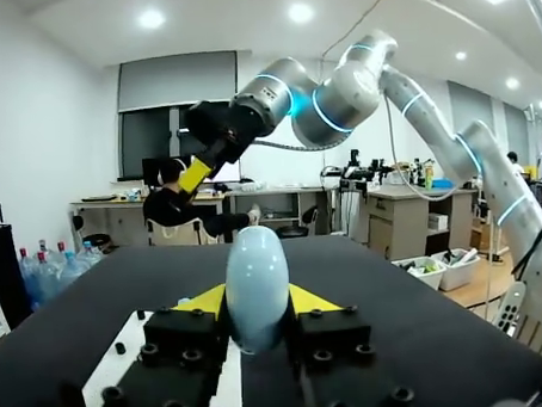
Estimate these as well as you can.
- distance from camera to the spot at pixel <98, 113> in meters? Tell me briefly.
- Somewhere near 2.58m.
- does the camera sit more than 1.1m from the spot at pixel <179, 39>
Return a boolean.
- True
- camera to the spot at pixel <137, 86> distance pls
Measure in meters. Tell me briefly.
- It's about 2.70m away.
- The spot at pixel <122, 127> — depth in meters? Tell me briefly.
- Roughly 2.81m.
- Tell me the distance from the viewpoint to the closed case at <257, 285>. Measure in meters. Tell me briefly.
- The closed case at <257, 285> sits about 0.09m away.
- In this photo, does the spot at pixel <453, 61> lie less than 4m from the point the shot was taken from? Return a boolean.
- True
